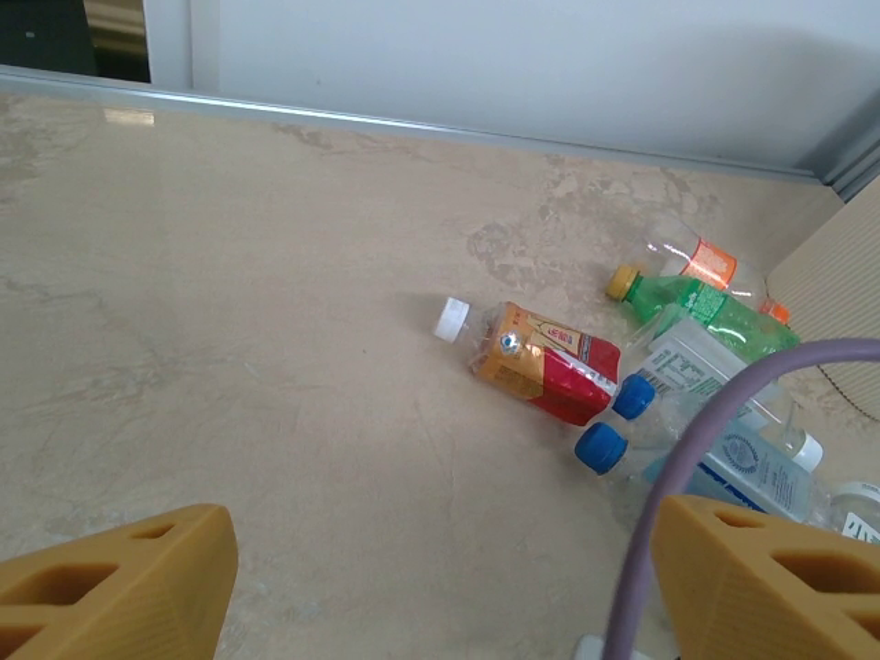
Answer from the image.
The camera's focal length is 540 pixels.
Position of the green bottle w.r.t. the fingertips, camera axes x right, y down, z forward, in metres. 0.262, -0.029, 0.349
